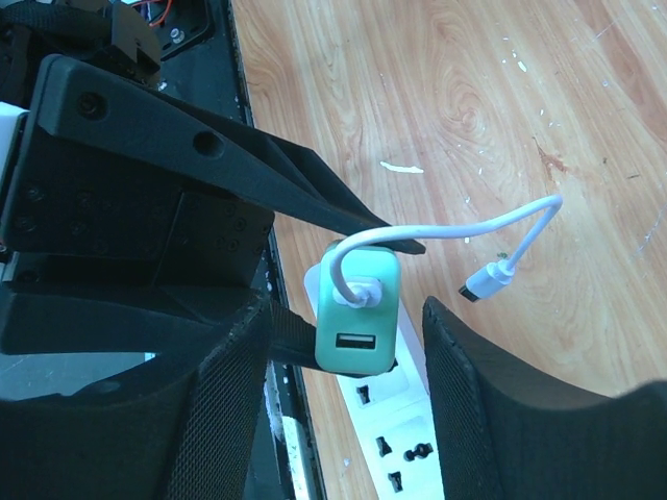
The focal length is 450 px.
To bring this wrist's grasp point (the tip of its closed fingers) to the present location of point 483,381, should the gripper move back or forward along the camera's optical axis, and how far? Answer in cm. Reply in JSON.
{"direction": "back", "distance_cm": 7.2}

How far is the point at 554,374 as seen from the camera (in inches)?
9.68

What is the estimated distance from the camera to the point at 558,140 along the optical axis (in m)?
0.274

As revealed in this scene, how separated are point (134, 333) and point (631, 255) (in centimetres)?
25.1

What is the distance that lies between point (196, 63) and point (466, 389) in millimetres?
442

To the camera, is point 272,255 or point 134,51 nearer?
point 134,51

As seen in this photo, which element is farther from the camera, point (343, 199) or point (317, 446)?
point (317, 446)

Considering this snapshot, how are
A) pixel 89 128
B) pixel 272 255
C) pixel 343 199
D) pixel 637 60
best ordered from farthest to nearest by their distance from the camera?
pixel 272 255, pixel 637 60, pixel 343 199, pixel 89 128

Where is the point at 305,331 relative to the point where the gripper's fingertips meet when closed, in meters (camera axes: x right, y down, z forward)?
(-0.015, 0.013, 0.029)

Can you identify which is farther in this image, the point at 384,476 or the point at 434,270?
the point at 434,270

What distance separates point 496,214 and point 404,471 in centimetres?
16.3

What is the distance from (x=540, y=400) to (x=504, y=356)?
2.9cm

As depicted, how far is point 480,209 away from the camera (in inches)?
11.23

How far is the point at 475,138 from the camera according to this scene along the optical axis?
0.298 m

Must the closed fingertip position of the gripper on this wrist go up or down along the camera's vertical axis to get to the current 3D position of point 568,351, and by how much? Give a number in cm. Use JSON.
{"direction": "down", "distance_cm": 3.9}

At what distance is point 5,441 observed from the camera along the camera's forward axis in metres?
0.045

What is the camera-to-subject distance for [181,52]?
0.451 metres

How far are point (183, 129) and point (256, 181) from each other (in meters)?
0.027

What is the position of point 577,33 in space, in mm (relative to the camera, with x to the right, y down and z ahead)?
(162, -143, 283)

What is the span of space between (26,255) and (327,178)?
0.110 m

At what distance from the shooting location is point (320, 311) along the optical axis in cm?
14.5

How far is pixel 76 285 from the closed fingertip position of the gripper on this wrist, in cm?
9.1

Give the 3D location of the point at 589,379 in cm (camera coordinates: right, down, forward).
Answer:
(14.2, 7.2, 23.7)

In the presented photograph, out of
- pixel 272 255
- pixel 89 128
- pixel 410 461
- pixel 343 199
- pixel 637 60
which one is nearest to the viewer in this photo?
pixel 89 128

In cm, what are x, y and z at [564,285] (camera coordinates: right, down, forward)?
(13.6, 2.1, 25.3)

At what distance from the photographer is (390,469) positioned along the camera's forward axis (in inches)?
9.69

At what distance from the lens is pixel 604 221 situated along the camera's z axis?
25.1 cm
